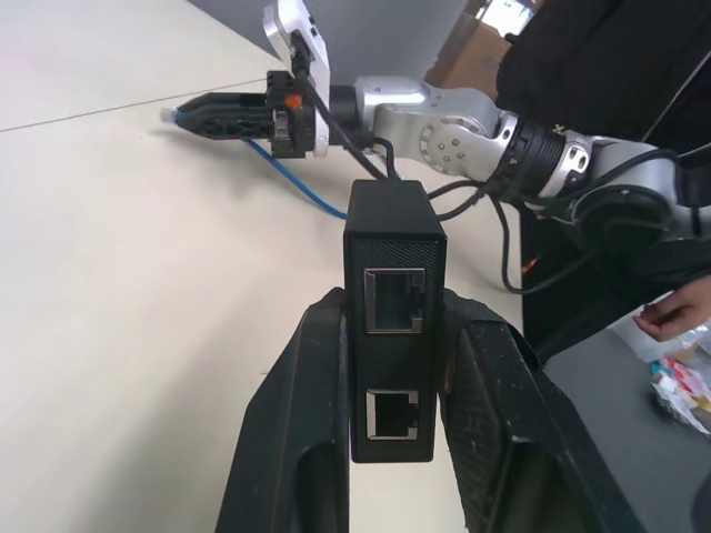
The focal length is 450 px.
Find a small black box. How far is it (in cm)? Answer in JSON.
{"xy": [393, 238], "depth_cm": 8.1}
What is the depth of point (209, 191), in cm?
33.4
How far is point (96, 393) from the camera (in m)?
0.186
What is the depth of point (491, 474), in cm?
6.3
